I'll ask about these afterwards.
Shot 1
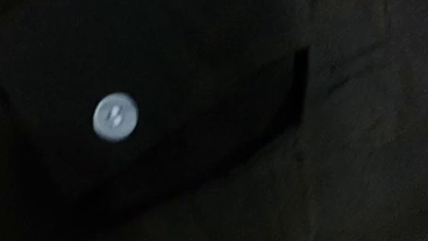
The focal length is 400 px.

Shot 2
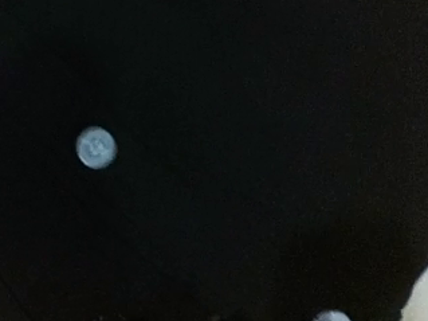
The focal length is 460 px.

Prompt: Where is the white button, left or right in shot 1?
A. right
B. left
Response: B. left

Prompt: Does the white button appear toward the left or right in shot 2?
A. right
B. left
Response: B. left

